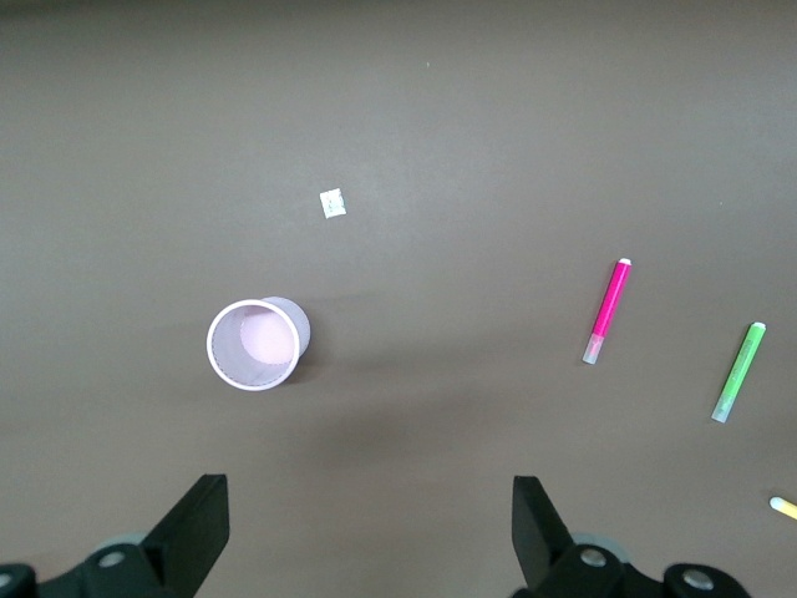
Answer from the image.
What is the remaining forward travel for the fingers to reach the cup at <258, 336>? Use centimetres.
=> Something like 38.4 centimetres.
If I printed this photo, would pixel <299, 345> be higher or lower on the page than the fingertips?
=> In the photo, pixel <299, 345> appears higher than the fingertips.
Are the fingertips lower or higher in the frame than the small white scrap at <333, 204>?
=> The fingertips are lower in the frame.
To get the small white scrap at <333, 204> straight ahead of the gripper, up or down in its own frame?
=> The gripper should go up.
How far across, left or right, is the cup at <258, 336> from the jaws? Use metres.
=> Approximately 0.154 metres left.
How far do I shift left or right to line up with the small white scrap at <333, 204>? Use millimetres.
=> About 70 millimetres left, I think.
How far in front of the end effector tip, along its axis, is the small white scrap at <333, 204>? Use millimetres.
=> 402 millimetres or so.
